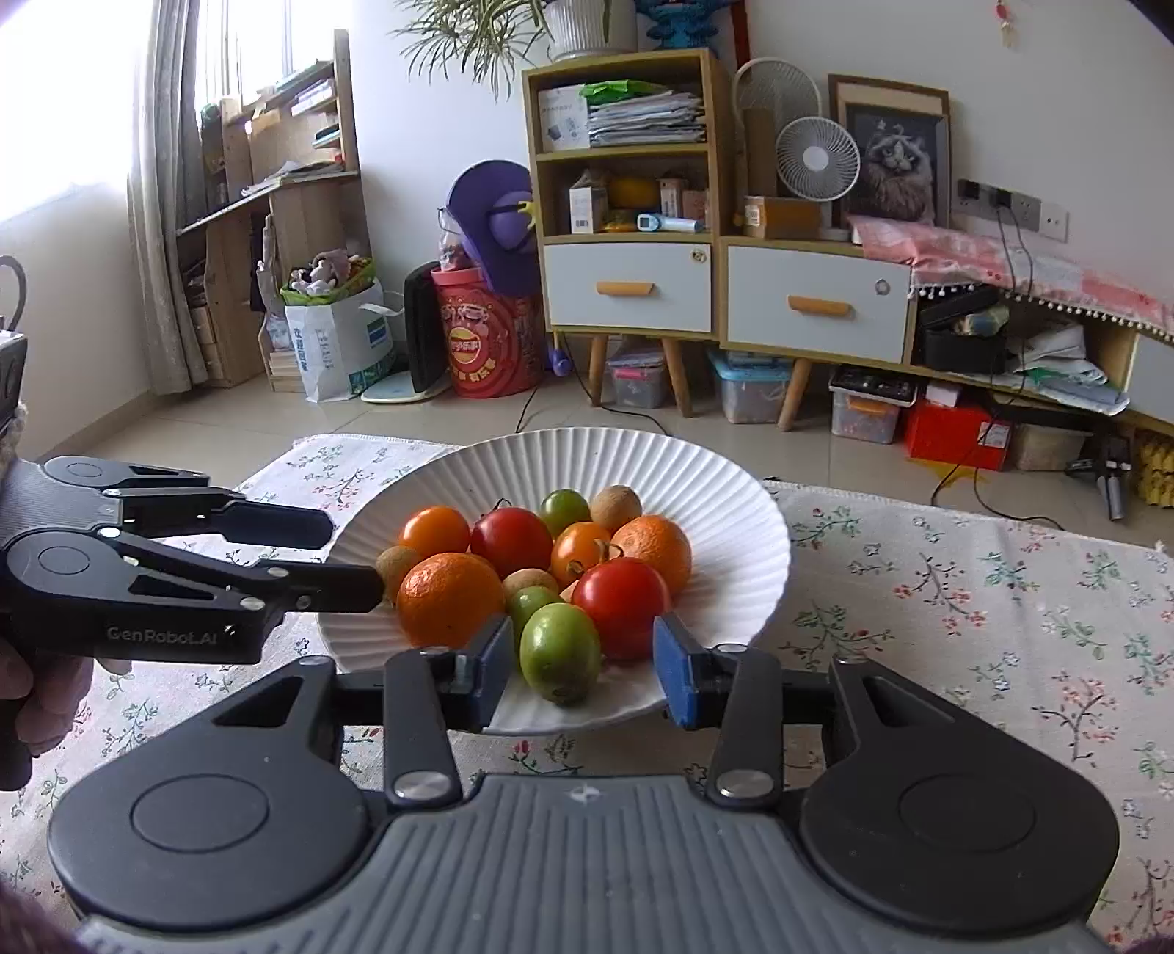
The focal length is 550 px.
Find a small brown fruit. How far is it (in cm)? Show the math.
Location: (617, 505)
Endpoints: (592, 521), (636, 493)
Size in the image = sqrt((636 - 592)^2 + (521 - 493)^2) = 52 px
Physical size: about 2.4 cm
Depth = focal length * physical size / size in the image = 550 * 2.4 / 52 = 25.4 cm
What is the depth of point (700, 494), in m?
0.264
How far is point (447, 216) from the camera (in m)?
1.193
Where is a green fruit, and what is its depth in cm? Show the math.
Location: (560, 641)
Endpoints: (560, 602), (560, 704)
Size in the image = 704 - 602 = 102 px
Physical size: about 3.2 cm
Depth = focal length * physical size / size in the image = 550 * 3.2 / 102 = 17.3 cm
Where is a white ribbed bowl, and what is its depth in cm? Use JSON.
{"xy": [731, 521], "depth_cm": 24.1}
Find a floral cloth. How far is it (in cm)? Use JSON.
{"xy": [1041, 630], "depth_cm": 19.3}
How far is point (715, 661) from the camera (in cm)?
9.8
